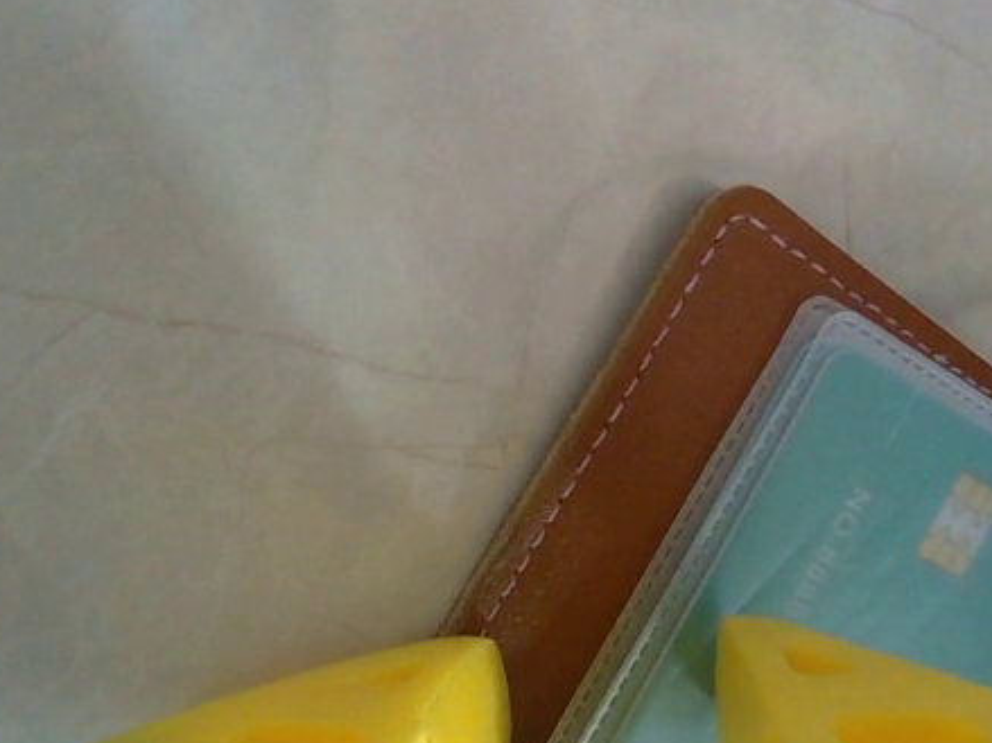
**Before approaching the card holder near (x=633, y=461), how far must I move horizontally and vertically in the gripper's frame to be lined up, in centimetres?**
0.4 to the right / 2.1 up

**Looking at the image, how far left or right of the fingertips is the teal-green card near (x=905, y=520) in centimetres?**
3.5 to the right

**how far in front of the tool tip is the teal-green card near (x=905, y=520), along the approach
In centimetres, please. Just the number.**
1.1

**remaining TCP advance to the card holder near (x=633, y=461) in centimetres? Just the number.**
0.7

